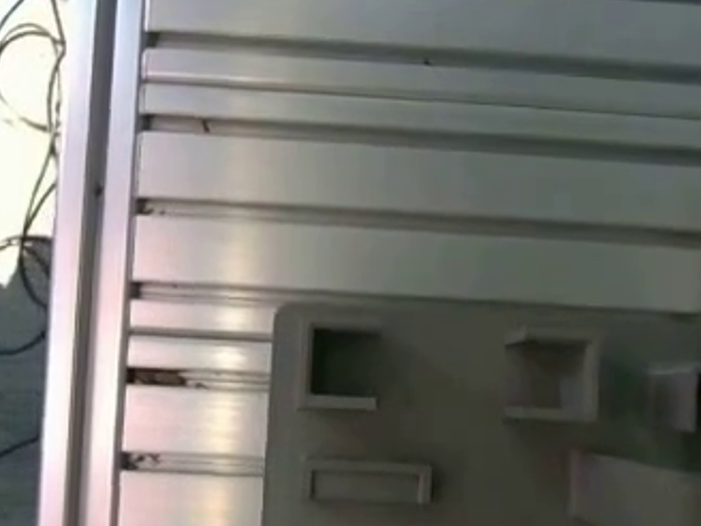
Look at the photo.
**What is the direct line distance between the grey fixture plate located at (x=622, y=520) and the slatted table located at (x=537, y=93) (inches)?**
8.1 inches

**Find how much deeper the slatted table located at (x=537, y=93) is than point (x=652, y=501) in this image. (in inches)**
5.5 inches

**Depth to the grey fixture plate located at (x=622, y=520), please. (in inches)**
12.3 inches

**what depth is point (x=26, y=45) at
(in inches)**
49.8 inches

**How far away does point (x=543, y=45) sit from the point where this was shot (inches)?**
16.4 inches

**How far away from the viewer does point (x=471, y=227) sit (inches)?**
16.0 inches

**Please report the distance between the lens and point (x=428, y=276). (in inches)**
15.7 inches

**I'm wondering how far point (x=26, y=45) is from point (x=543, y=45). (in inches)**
40.8 inches

